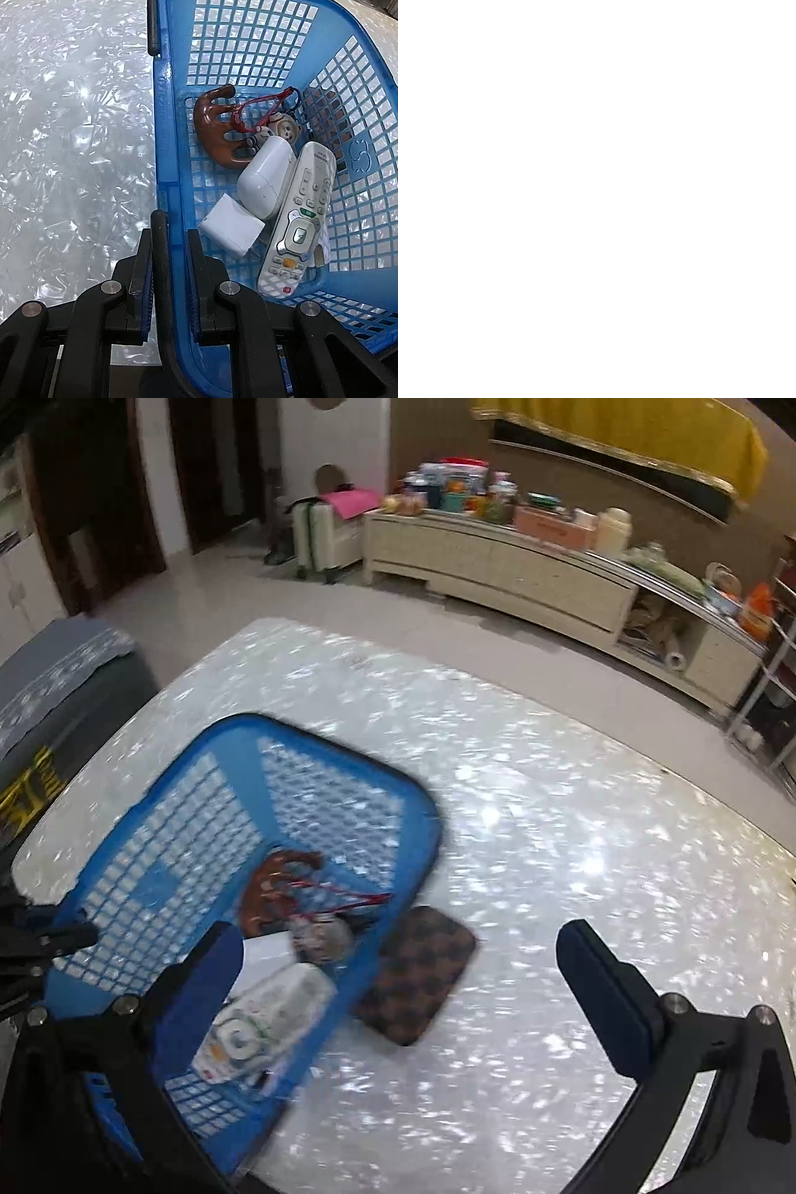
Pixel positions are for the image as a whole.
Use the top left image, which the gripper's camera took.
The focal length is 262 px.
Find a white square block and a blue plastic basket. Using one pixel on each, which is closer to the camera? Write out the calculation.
White square block: pixel (233, 227), depth ≈ 20.6 cm
Blue plastic basket: pixel (388, 143), depth ≈ 15.5 cm
Depths: 15.5 < 20.6
Answer: blue plastic basket
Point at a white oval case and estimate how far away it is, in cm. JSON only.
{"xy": [263, 181], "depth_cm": 20.5}
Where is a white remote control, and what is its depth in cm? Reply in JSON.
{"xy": [298, 219], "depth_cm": 20.0}
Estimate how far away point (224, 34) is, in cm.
21.6
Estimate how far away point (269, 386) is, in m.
0.04
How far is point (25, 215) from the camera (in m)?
0.23
